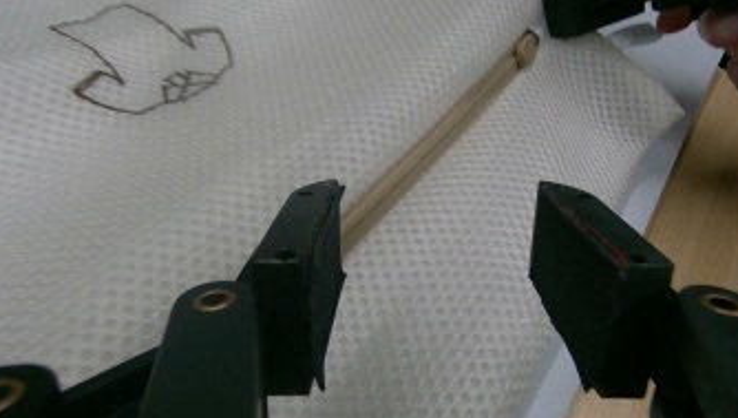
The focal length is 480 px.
Operator: distance from camera to the zipper? Don't guess: give "n/a" if it isn't shown.
Robot: Estimated at 193 millimeters.
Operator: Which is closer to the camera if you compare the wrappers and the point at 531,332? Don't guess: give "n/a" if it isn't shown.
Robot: n/a
Operator: Point to the fabric, then give the depth in mm. Don't guess: give "n/a" if it isn't shown.
Robot: 440,204, 178 millimeters
